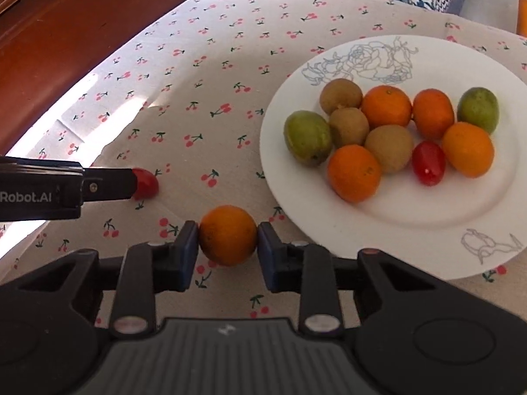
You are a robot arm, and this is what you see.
A gripper closing on the green fruit seen at (307, 131) needs an opening of about 2.6 centimetres.
Of the white plate and the green fruit seen at (307, 131), the more distant from the viewpoint is the green fruit.
